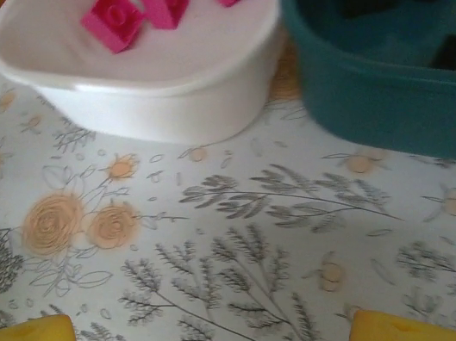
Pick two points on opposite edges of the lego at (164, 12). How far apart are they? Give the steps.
True size ≈ 2.9 cm
Endpoints: (145, 12), (184, 12)
Size in pixels = 184 - 145 = 39 px
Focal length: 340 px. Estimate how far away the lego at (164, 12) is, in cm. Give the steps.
Depth = focal length * true size / size in pixels = 340 * 2.9 / 39 = 25.3 cm
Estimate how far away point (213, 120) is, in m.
0.170
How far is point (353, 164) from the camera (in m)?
0.176
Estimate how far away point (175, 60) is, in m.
0.235
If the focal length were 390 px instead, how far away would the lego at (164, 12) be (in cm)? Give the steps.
Depth = focal length * true size / size in pixels = 390 * 2.9 / 39 = 29.0 cm
